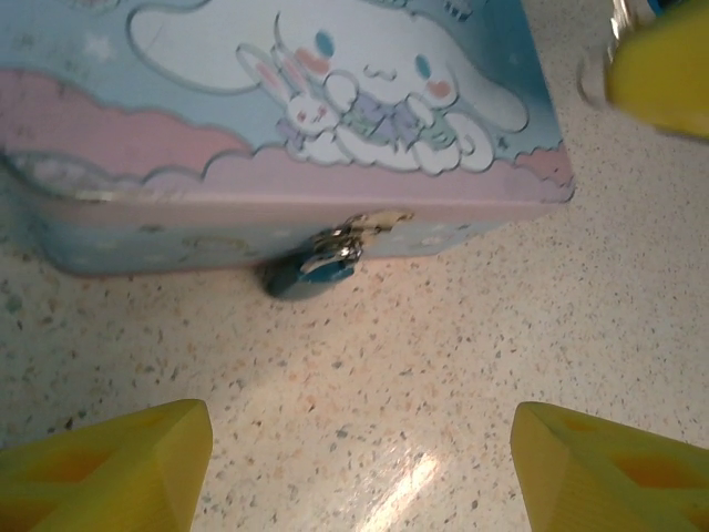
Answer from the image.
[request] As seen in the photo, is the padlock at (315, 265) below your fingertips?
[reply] No.
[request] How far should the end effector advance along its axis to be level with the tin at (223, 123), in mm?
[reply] 30 mm.
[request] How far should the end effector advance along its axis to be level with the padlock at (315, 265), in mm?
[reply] 61 mm.
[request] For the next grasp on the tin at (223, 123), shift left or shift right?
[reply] Confirmed: left.
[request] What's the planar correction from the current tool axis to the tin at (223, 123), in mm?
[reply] Move the gripper 31 mm left and 58 mm up.
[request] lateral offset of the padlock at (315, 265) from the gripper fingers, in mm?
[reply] 16 mm left, roughly.
